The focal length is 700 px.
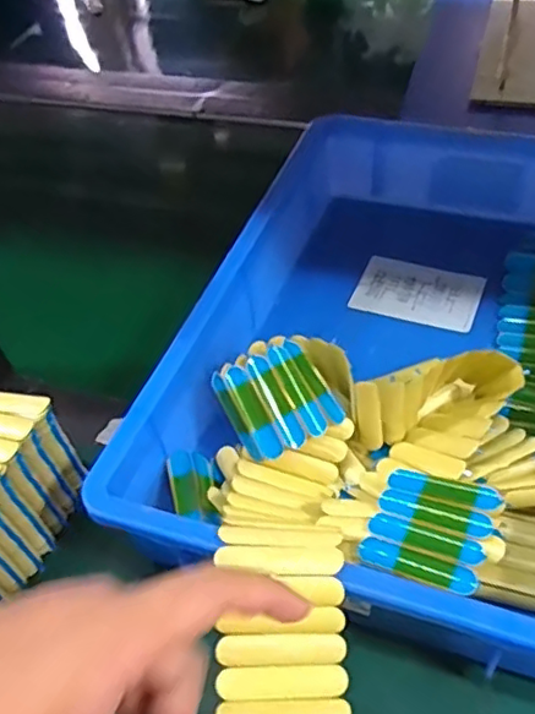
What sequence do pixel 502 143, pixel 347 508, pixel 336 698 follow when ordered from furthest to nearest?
pixel 502 143
pixel 347 508
pixel 336 698

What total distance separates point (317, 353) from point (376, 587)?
17.5cm

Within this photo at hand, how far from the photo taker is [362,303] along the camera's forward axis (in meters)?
0.580

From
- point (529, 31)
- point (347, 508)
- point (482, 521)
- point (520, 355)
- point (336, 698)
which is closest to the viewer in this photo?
point (336, 698)

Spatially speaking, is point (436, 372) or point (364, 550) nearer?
point (364, 550)

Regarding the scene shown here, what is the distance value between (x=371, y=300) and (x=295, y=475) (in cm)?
19.4

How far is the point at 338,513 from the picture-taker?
40.0cm

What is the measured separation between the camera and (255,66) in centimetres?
159.0

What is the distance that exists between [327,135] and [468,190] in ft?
0.447

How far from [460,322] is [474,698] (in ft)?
0.939

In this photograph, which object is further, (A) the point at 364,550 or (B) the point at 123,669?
(A) the point at 364,550

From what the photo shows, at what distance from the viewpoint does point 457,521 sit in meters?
0.372

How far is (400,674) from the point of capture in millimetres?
373

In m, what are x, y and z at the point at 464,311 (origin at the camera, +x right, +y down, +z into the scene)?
(0.159, -0.036, 0.565)

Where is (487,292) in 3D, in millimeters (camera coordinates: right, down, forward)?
(181, -53, 577)

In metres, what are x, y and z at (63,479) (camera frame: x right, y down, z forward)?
(-0.132, 0.079, 0.452)

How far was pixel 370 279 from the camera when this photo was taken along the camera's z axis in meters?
0.596

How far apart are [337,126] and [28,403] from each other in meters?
0.365

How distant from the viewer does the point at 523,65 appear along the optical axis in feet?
2.660

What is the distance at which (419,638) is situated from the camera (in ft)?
1.229

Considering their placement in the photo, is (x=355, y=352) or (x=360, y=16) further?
(x=360, y=16)

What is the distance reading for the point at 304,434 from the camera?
1.426 ft

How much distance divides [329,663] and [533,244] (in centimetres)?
42.0
